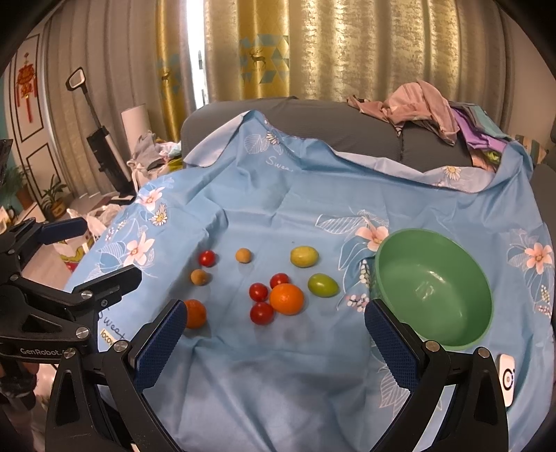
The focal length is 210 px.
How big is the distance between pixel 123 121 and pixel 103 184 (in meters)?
0.90

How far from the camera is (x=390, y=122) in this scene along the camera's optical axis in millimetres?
531

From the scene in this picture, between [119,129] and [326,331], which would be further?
[119,129]

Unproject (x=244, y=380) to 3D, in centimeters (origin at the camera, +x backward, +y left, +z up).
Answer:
(-19.2, 3.4, -15.2)

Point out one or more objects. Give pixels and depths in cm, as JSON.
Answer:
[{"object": "green bowl", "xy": [434, 243], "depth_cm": 28.7}, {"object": "blue cloth", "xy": [278, 382], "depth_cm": 19.3}]

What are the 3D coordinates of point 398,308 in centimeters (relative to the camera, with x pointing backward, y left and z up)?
(-27.2, -18.4, -10.5)

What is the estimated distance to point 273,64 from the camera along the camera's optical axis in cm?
78.7

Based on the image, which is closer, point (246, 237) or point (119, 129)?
point (246, 237)

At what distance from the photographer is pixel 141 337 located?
0.222ft

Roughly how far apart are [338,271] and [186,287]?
245mm

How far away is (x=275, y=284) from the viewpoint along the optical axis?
306 mm

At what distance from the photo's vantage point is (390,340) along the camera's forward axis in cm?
7.5

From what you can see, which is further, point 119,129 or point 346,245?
point 119,129

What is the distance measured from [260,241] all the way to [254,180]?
22.1 centimetres

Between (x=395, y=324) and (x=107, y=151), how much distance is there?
5.038ft

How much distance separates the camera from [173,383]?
19.1 cm

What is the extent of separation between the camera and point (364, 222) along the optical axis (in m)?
0.38

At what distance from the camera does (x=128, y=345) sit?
0.06m
